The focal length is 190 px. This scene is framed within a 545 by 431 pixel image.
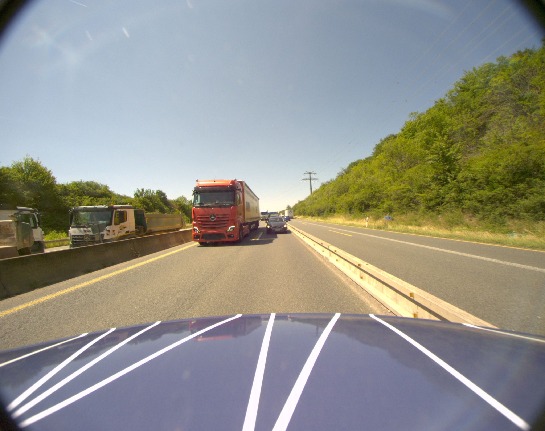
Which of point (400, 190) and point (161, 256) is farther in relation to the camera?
point (400, 190)

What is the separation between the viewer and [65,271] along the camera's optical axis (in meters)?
5.50

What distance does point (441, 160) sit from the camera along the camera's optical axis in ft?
47.5

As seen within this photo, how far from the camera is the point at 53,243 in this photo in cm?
2080

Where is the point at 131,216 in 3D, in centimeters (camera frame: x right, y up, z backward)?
(-875, 4, -1176)

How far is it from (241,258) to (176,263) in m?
2.44

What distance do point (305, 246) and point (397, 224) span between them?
41.4ft

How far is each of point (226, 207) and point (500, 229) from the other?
14.7 meters

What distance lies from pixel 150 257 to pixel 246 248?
4367mm

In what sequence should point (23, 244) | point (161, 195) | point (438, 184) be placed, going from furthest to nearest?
point (161, 195) → point (438, 184) → point (23, 244)

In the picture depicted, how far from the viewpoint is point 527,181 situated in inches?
378

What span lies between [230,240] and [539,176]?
17437 mm

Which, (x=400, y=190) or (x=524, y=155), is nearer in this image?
(x=524, y=155)

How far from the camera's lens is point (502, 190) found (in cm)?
1064

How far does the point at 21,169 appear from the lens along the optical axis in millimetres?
25702

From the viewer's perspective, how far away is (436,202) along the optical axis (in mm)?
14958

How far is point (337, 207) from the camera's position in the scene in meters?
39.2

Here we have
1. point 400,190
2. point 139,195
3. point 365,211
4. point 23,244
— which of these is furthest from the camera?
point 139,195

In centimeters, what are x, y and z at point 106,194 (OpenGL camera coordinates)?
(-3622, 493, -4146)

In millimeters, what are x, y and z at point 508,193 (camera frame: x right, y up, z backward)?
(12940, 1347, -10559)

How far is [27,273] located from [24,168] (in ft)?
118

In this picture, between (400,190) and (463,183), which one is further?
(400,190)

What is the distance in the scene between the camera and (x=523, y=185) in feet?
34.8
